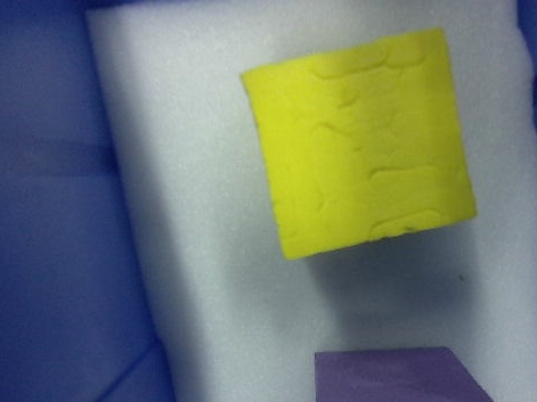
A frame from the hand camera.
I'm about to grab the yellow cube. How wide is it? Reply in plain English.
=> A grasp on the yellow cube requires a jaw opening of about 5.8 centimeters.
At what distance from the camera does the yellow cube appear? Reply in plain English.
=> The camera sees the yellow cube at a depth of 15.6 centimeters.
